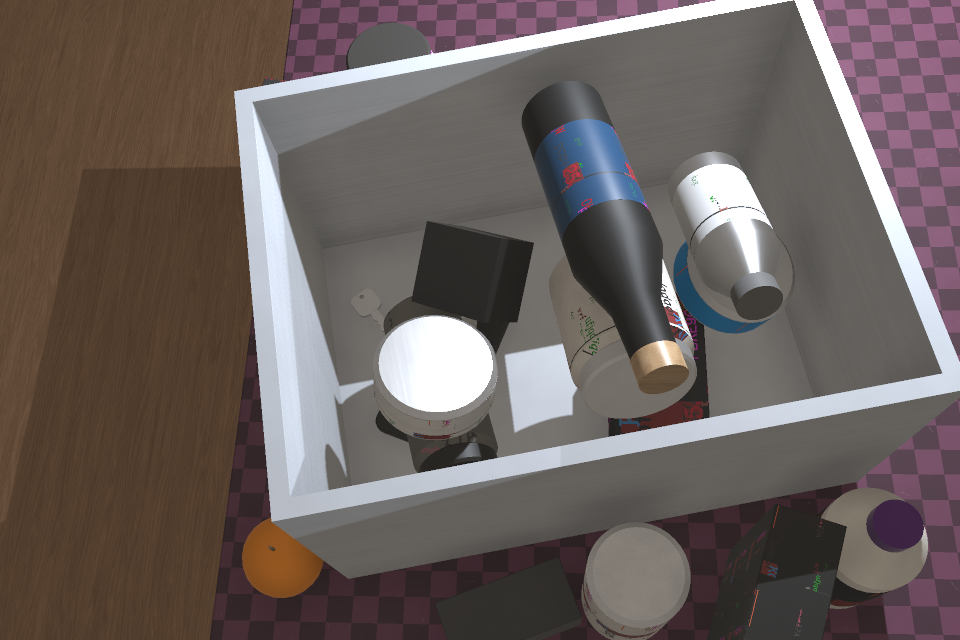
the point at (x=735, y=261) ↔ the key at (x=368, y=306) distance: 0.335 m
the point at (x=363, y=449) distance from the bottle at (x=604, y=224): 0.303 m
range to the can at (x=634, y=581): 0.605 m
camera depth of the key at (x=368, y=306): 0.823 m
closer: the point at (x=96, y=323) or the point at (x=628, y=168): the point at (x=628, y=168)
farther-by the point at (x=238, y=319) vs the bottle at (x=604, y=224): 1.019 m
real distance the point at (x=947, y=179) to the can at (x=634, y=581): 0.484 m
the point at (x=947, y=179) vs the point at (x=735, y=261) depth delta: 0.227 m
